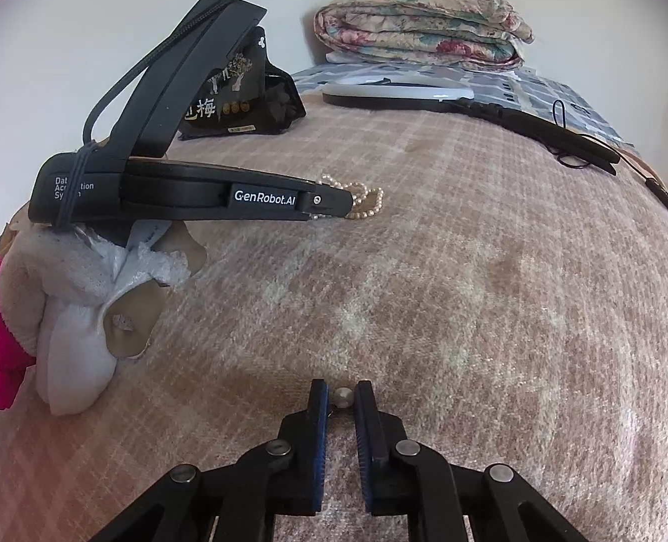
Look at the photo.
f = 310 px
Does the surface at (264, 70) lie beyond 19cm of the camera? (yes/no)
Yes.

Find the depth of the single pearl earring @ (343, 398). [cm] Leave out the unit.
11.4

If I'm looking through this camera, how far away is the surface at (180, 377) in cm? Leave out the unit.
13.2

How far does the camera sit from the surface at (158, 144) in cm? Leave out the unit.
9.3

Let me know the depth of the surface at (471, 173). [cm] Leave out the unit.
23.5

Does the surface at (529, 112) appear closer to the camera than the surface at (310, 320) in this picture? (yes/no)
No.

